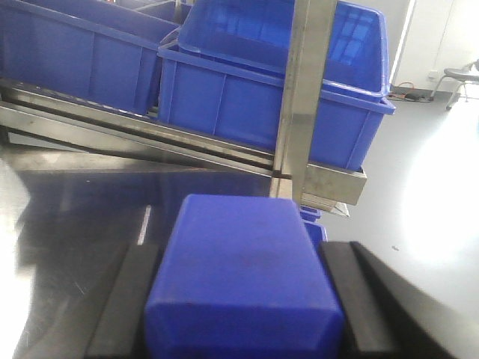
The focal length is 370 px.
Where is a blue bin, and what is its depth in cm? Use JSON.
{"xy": [242, 291], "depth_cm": 7.8}
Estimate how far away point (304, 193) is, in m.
0.794
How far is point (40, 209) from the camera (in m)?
0.548
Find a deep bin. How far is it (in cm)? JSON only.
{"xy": [227, 101], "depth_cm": 75.8}
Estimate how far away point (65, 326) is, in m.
0.076
